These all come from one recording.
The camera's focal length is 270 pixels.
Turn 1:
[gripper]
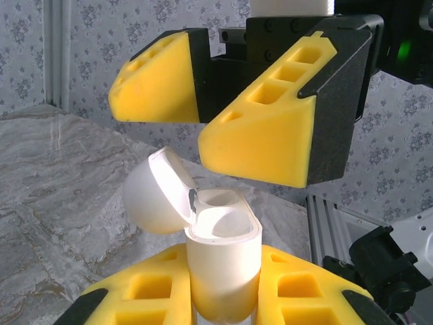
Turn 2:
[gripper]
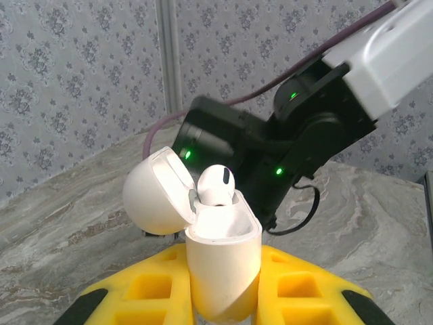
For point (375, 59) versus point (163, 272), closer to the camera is point (163, 272).
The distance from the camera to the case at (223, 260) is 7 cm.
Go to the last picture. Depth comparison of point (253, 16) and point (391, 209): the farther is point (253, 16).
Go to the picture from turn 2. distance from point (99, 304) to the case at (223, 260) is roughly 3 cm
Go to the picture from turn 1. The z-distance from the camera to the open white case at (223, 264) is 6 cm.
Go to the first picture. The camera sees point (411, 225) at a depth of 32 cm.
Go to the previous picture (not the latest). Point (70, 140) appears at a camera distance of 58 cm.
